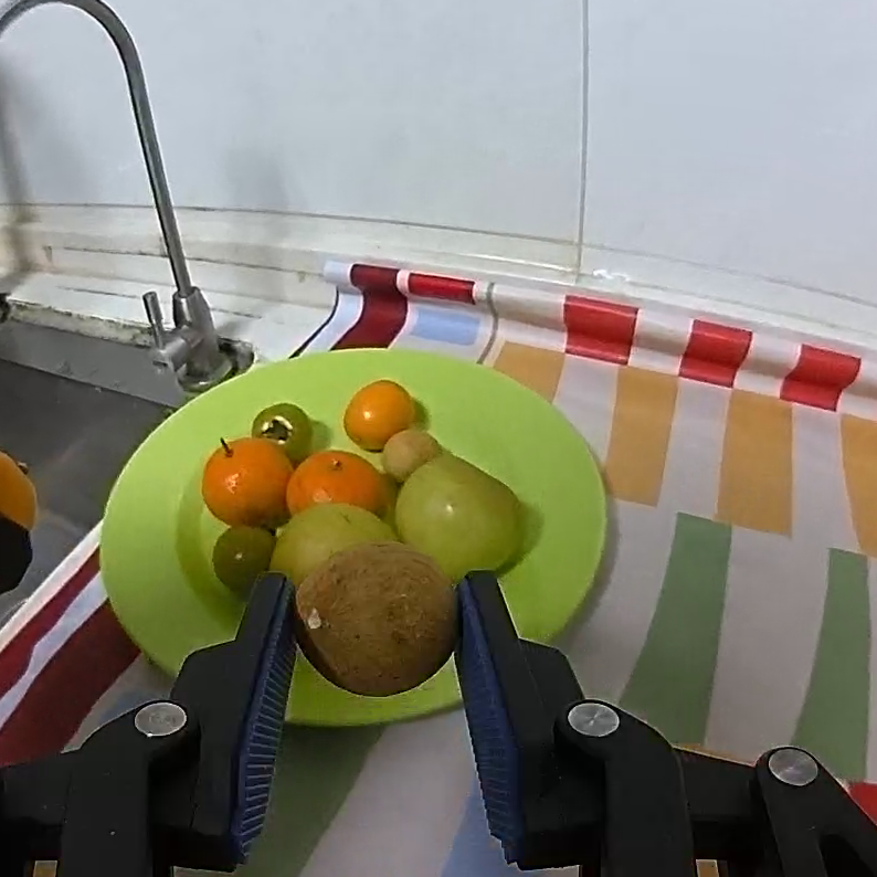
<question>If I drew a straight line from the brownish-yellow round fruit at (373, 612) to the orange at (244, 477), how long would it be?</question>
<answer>Around 18.4 centimeters.</answer>
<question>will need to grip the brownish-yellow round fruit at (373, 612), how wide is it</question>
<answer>Around 2.6 centimeters.</answer>
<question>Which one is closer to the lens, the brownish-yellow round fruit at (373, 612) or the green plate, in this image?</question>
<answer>The brownish-yellow round fruit.</answer>
